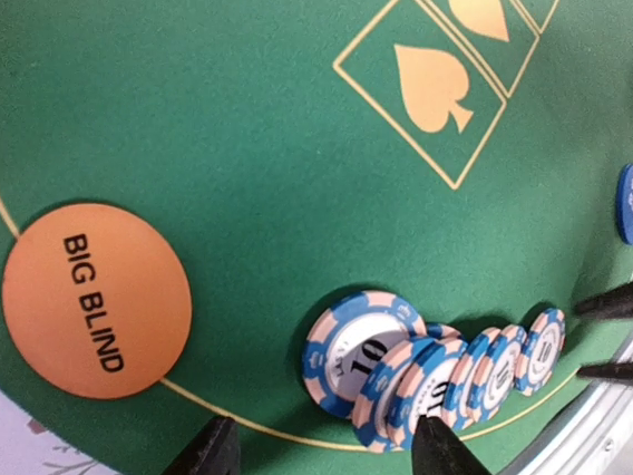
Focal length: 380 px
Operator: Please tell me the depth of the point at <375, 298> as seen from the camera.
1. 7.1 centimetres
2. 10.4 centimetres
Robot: 2. 10.4 centimetres
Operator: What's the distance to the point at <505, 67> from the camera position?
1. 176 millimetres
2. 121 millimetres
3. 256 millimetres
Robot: 2. 121 millimetres
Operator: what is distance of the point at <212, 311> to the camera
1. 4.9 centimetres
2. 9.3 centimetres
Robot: 2. 9.3 centimetres
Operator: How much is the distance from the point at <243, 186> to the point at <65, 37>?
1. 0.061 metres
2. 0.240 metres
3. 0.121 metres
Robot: 1. 0.061 metres
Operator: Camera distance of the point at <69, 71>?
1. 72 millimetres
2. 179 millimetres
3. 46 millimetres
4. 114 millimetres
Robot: 1. 72 millimetres
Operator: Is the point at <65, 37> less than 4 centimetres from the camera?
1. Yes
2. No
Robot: 2. No
